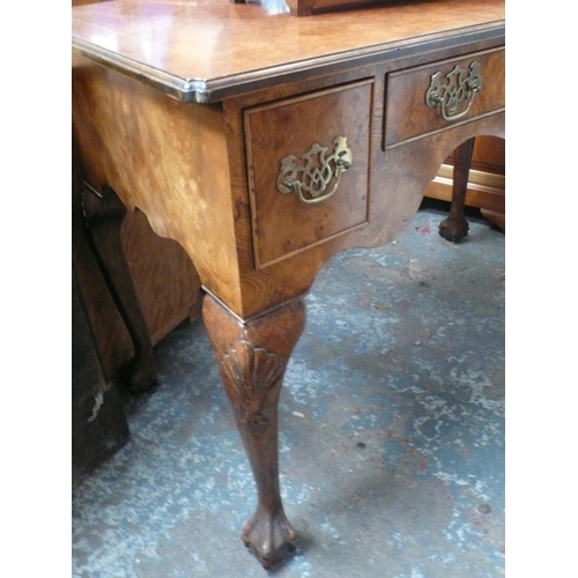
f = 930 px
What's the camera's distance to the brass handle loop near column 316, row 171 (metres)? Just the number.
1.2

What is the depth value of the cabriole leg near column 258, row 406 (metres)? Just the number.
1.3

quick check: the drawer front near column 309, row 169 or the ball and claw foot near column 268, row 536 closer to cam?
drawer front

